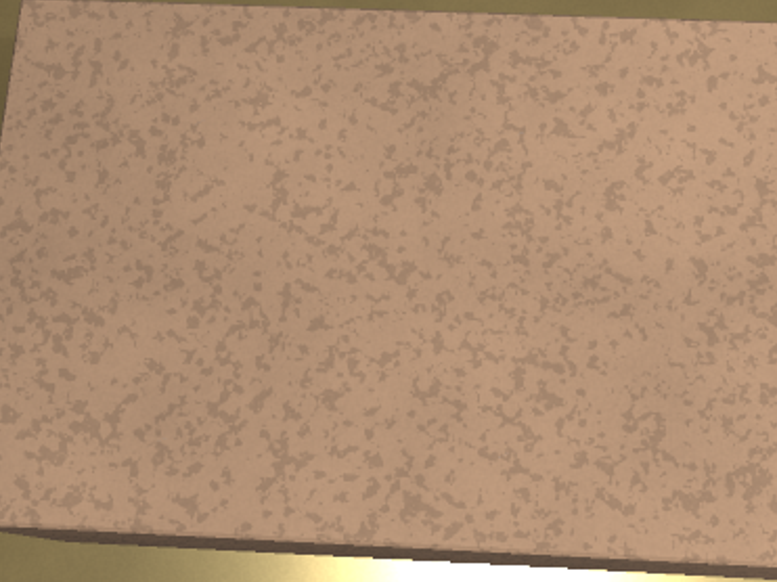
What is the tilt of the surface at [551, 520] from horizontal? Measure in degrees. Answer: 0
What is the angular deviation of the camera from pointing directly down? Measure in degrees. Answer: 16
